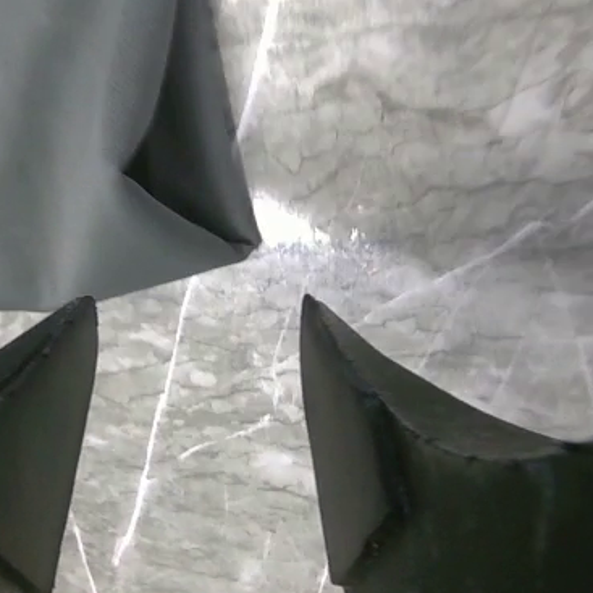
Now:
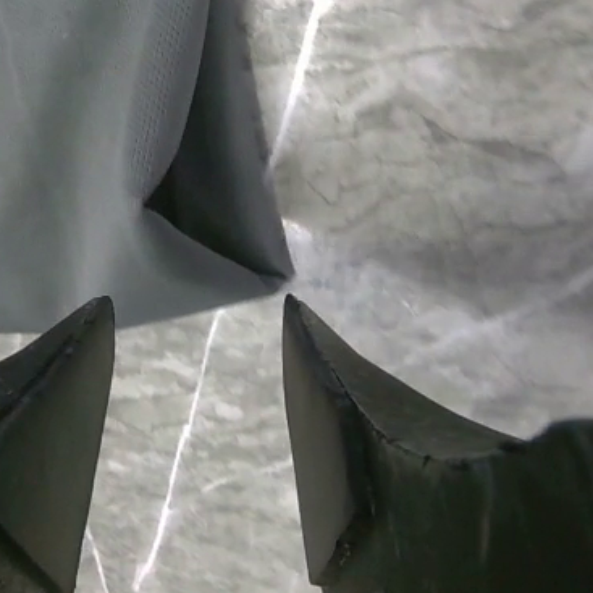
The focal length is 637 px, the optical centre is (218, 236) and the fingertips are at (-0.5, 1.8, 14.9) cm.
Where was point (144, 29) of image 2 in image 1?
[118, 10]
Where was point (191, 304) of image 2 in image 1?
[165, 274]
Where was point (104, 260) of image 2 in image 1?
[83, 233]
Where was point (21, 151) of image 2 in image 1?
[2, 130]
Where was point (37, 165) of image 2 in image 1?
[17, 144]
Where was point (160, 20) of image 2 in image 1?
[133, 1]
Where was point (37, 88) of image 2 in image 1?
[17, 69]
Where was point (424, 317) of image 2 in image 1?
[380, 276]
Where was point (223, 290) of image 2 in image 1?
[196, 259]
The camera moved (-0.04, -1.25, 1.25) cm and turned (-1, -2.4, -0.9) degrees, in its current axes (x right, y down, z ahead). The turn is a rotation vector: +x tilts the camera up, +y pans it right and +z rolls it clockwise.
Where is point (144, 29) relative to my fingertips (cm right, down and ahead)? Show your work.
In image 1: (118, 10)
Lens distortion: small
Corrected for the turn = (118, 10) rotated by (1, 2.4, 0.9) degrees = (148, -3)
Disparity in y = -3 - 29 = -32 px
Pixels from centre = -3 - 236 = -239 px
Depth = (focal length * move down - pixels from centre * move ahead) / disparity = (637 * (-1.25) - (-239) * 1.25) / (-32) = (-796.25 - (-298.75)) / (-32) = -497.5 / (-32) = 15.5 cm
Right of the camera = (x - centre x) * depth / focal length = (144 - 218) * 15.5 / 637 = -1.8 cm
Down from the camera = (y - centre y) * depth / focal length = (29 - 236) * 15.5 / 637 = -5.0 cm
From the fingertips = (right, down, depth) - fingertips = (-1.8, -5.0, 15.5) - (-0.5, 1.8, 14.9) = (-1.3, -6.8, 0.6) cm
Between the fingers? no
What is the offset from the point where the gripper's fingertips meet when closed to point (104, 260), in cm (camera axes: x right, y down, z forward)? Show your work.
In image 1: (83, 233)
Lens distortion: small
Corrected for the turn = (83, 233) rotated by (1, 2.4, 0.9) degrees = (111, 220)
Disparity in y = 220 - 260 = -40 px
Pixels from centre = 220 - 236 = -16 px
Depth = (focal length * move down - pixels from centre * move ahead) / disparity = (637 * (-1.25) - (-16) * 1.25) / (-40) = (-796.25 - (-20)) / (-40) = -776.25 / (-40) = 19.4 cm
Right of the camera = (x - centre x) * depth / focal length = (104 - 218) * 19.4 / 637 = -3.5 cm
Down from the camera = (y - centre y) * depth / focal length = (260 - 236) * 19.4 / 637 = 0.7 cm
From the fingertips = (right, down, depth) - fingertips = (-3.5, 0.7, 19.4) - (-0.5, 1.8, 14.9) = (-3.0, -1.1, 4.5) cm
Between the fingers? no
